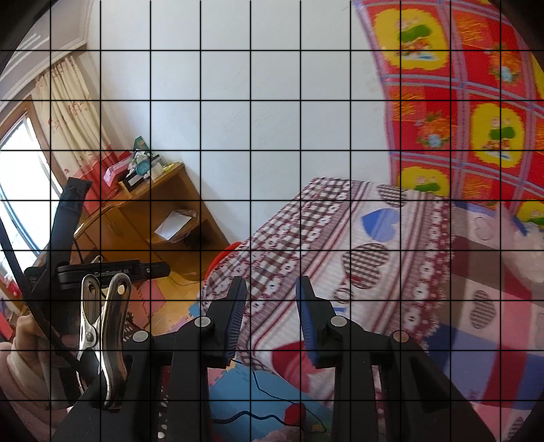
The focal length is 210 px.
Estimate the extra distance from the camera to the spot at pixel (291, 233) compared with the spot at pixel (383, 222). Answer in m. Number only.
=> 0.06
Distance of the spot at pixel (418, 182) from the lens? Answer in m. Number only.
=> 0.34
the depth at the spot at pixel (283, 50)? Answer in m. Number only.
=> 0.32
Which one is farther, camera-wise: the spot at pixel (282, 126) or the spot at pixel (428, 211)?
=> spot at pixel (282, 126)
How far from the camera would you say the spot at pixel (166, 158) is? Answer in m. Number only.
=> 1.16
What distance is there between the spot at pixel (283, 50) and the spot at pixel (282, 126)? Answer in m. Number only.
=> 0.20
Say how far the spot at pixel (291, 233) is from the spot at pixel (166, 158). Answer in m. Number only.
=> 1.14
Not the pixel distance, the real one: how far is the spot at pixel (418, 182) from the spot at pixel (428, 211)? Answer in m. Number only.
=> 0.07
